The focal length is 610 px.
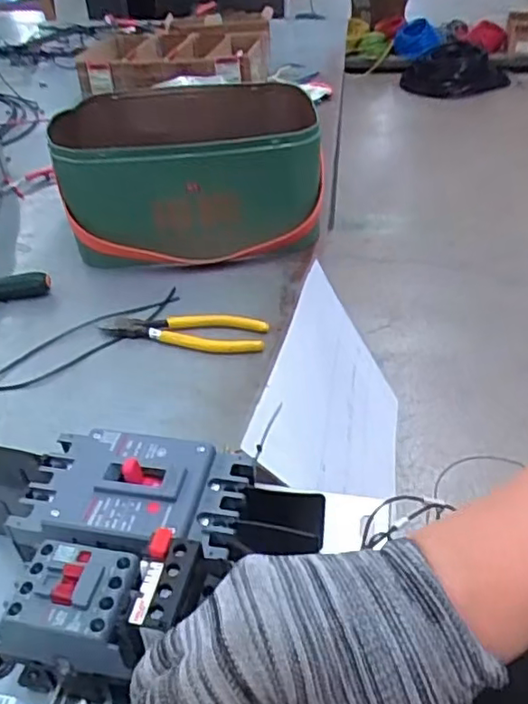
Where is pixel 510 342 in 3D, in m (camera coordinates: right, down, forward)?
(0.658, -0.024, 1.641)

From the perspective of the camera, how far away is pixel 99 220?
0.656 metres

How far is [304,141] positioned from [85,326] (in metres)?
0.300

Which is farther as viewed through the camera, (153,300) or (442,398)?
(442,398)

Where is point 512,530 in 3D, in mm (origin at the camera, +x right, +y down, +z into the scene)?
(96, 70, 237)

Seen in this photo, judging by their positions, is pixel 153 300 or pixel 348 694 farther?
pixel 153 300

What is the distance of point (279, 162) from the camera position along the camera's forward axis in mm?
661

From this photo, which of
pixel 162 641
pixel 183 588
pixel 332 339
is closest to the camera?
pixel 162 641

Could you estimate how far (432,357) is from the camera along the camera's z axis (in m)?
1.565

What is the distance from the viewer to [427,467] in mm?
1251

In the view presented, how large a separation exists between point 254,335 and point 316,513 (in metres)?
0.256

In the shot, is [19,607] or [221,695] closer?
[221,695]

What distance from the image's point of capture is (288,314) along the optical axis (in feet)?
2.037

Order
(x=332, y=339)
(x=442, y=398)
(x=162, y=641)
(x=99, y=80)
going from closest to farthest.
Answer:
1. (x=162, y=641)
2. (x=332, y=339)
3. (x=99, y=80)
4. (x=442, y=398)

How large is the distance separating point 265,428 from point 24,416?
0.211 m

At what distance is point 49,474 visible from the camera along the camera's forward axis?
1.257 feet

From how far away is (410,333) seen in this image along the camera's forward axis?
1.622 m

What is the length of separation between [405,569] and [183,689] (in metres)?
0.086

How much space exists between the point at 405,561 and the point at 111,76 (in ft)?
3.633

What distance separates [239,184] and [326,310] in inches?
6.52

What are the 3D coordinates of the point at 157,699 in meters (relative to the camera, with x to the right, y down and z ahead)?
(-0.034, 0.110, 0.192)

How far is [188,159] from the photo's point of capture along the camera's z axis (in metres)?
0.632

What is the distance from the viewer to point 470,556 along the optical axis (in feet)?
0.747
